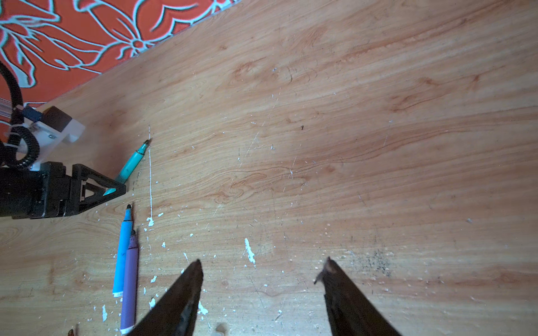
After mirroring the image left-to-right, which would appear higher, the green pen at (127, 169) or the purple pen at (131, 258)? the green pen
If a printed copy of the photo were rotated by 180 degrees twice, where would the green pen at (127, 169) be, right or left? left
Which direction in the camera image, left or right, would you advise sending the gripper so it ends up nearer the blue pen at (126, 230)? left
